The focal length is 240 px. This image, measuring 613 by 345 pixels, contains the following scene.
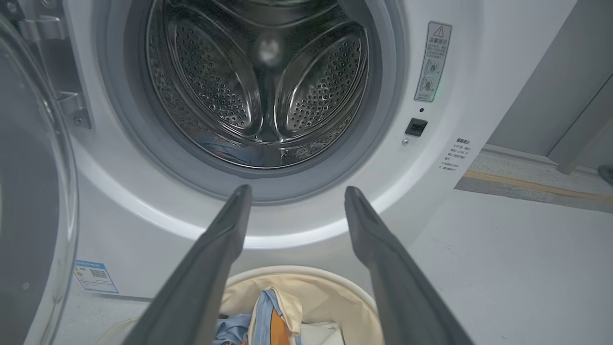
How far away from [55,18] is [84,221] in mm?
270

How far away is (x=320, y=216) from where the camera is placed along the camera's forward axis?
0.384 meters

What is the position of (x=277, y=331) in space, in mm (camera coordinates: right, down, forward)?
(-41, 239, 336)

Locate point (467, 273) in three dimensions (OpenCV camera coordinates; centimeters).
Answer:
(51.7, 34.4, 73.6)

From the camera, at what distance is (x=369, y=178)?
0.348 metres

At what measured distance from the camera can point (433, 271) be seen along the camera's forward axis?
2.338 ft

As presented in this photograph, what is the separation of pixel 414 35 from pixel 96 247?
541mm

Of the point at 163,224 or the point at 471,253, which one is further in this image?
the point at 471,253

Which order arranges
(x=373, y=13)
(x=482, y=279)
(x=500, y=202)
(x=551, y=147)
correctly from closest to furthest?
1. (x=373, y=13)
2. (x=482, y=279)
3. (x=500, y=202)
4. (x=551, y=147)

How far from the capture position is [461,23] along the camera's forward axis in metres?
0.230

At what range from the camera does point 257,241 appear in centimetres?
39.3

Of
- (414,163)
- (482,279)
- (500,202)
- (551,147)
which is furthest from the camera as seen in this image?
(551,147)

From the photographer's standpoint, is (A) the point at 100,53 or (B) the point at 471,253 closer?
(A) the point at 100,53

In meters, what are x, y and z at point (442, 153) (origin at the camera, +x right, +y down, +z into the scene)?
(0.180, -0.018, 0.306)

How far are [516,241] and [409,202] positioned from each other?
0.927 m

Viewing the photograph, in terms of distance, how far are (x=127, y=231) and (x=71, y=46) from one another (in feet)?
0.844

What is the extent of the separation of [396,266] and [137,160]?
13.40 inches

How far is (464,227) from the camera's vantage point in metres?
0.927

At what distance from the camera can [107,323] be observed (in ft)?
1.449

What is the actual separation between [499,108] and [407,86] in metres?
0.118

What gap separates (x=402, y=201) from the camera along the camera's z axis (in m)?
0.351

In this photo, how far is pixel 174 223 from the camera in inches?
14.12

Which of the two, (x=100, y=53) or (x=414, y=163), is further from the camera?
(x=414, y=163)
